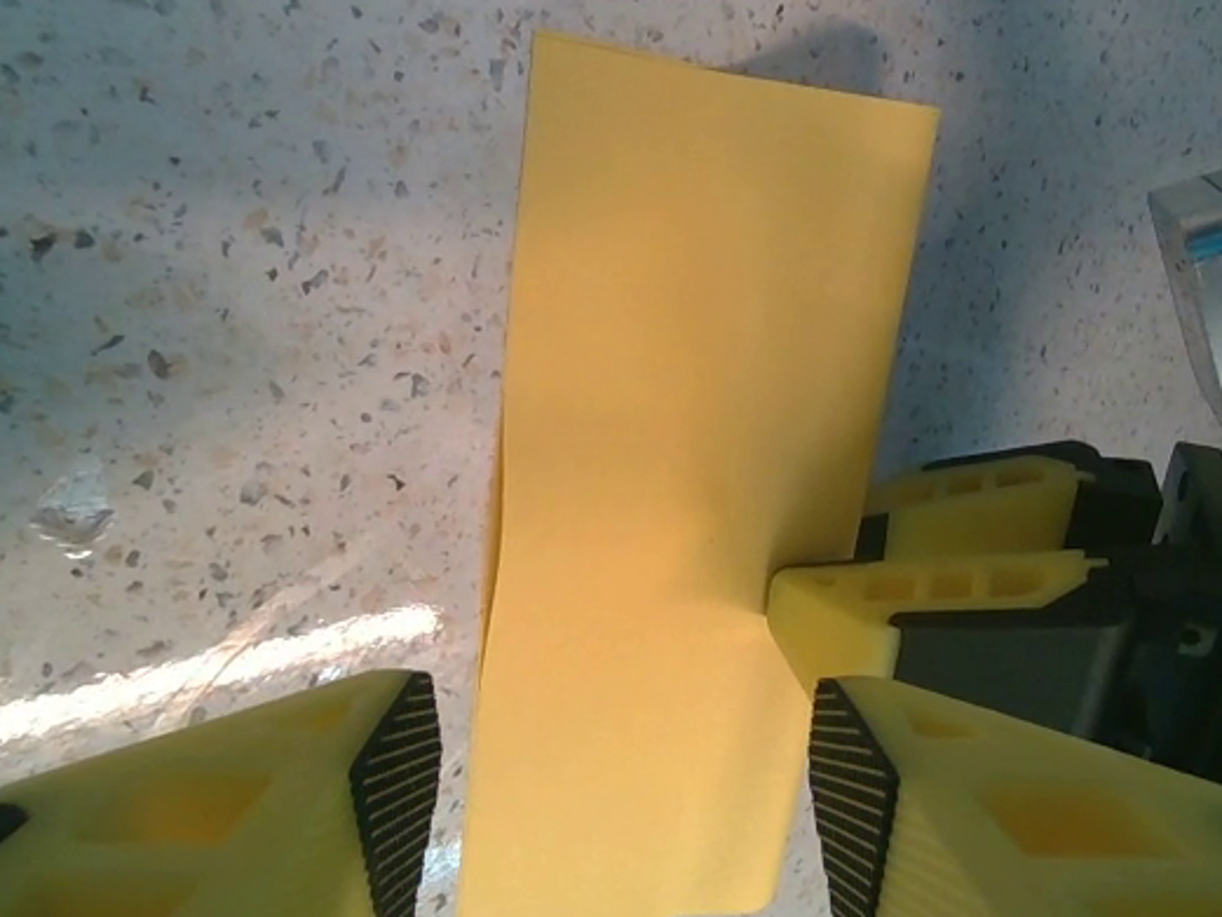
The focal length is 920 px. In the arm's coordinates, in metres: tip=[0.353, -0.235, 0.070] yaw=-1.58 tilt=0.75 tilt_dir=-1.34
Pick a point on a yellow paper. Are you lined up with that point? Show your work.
Yellow paper: pixel (718, 221)
Where the gripper would land, going straight down: (357, 519)
Error right in the picture ≈ 0.071 m
Error up in the picture ≈ 0.038 m
Picture right, in the arm's axes = (cos(yaw), sin(yaw)) = (cos(-1.58), sin(-1.58)) = (-0.009, -1.000)
Picture up, in the arm's axes = (-sin(yaw), cos(yaw)) = (1.000, -0.009)
Move = error right * picture right + error up * picture up = 0.071 * (-0.009, -1.000) + 0.038 * (1.000, -0.009) = (0.037, -0.071) m
New position = tip + move = (0.353, -0.235) + (0.037, -0.071) = (0.390, -0.306) m
Distance to move = sqrt(0.037^2 + (-0.071)^2) = 0.080 m
Lined up (within 0.02 m)? 0.080 >= 0.02, so no
